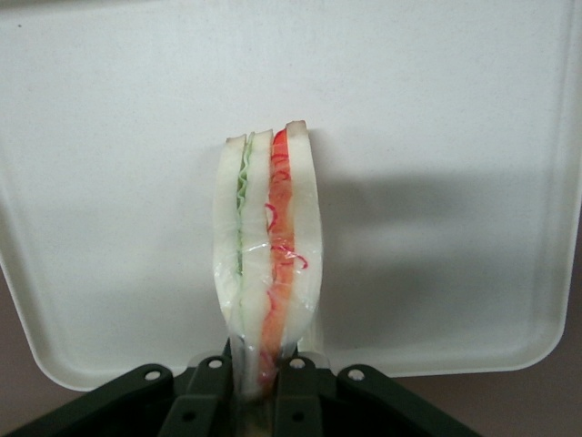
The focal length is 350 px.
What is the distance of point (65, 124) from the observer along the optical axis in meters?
0.222

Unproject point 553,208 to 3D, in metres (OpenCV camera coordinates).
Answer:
(0.164, -0.010, 0.222)

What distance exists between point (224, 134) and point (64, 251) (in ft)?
0.471

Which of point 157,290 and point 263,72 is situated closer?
point 263,72

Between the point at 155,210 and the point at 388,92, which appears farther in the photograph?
the point at 155,210

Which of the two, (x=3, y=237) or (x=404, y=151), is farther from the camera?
(x=3, y=237)

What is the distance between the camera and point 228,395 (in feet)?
0.352

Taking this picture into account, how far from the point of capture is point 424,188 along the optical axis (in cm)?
22.3

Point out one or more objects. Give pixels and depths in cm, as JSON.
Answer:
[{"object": "cream-white tray", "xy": [455, 109], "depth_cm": 20.9}, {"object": "sandwich", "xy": [266, 259], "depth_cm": 14.9}]

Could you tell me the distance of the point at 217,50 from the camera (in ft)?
0.675

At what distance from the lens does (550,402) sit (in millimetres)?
264

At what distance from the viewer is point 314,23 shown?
0.654ft

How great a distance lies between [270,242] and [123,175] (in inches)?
5.27

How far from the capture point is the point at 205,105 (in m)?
0.215

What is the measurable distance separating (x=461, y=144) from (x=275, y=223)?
0.438ft

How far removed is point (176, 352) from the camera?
0.266 m

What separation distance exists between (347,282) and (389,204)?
61 mm

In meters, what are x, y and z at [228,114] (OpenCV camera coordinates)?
(-0.040, -0.067, 0.216)
